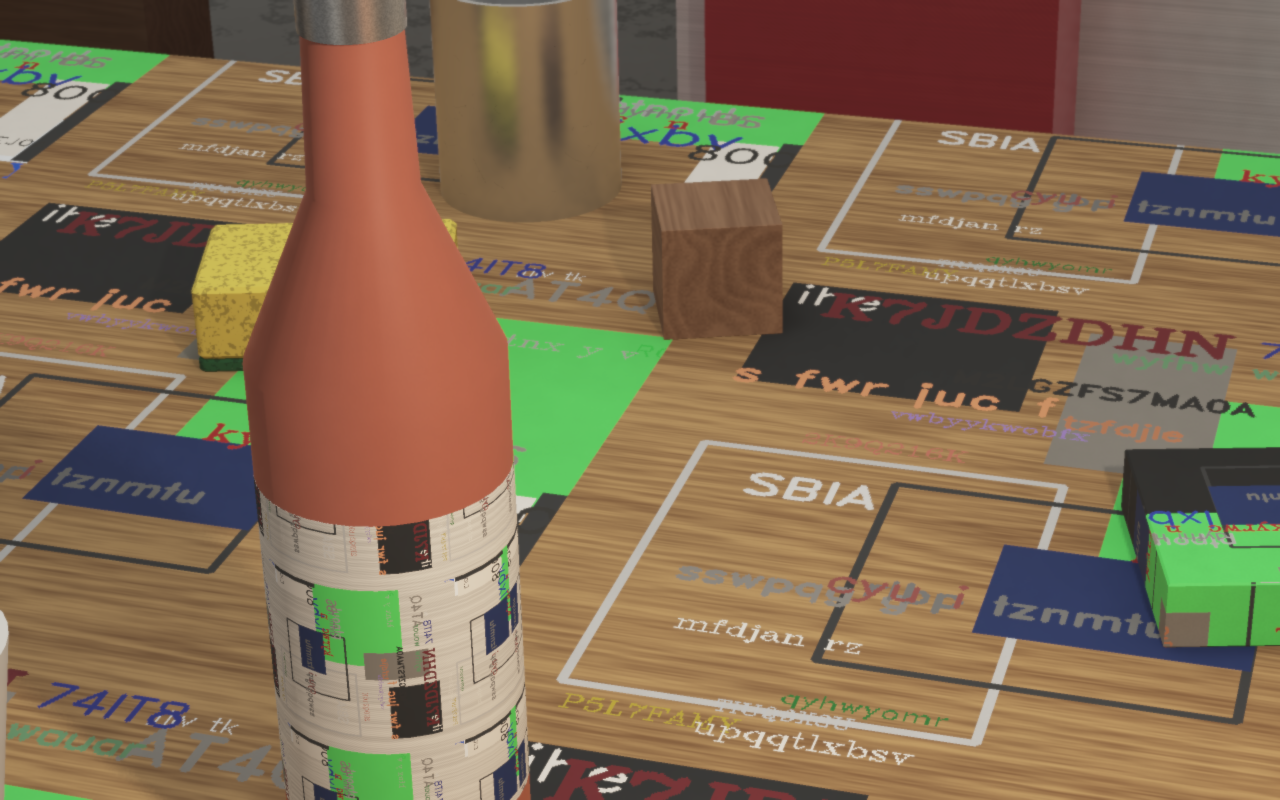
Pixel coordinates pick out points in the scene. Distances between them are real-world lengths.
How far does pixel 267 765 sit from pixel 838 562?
23.9 cm

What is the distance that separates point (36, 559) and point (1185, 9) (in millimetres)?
1583

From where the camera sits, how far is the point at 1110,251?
1274 mm

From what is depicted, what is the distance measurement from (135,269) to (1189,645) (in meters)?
0.560

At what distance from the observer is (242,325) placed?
1170 mm

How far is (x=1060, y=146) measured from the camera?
4.570 feet

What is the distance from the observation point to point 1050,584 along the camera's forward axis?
1006 millimetres

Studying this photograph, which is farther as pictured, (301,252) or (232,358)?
(232,358)

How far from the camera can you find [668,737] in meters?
0.922

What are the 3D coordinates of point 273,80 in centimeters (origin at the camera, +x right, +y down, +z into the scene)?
(-20.5, -17.9, 150.6)

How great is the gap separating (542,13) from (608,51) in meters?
0.049

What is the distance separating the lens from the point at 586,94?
4.271 feet

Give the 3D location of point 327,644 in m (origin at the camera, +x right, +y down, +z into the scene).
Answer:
(-0.090, 0.071, 0.776)

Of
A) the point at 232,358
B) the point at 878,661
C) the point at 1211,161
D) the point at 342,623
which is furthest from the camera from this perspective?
the point at 1211,161

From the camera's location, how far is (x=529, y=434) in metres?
1.122

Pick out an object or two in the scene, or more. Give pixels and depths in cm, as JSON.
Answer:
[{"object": "block", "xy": [716, 258], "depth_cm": 118.3}]

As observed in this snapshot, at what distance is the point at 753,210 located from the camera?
119.2 centimetres

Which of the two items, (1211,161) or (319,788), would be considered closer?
(319,788)
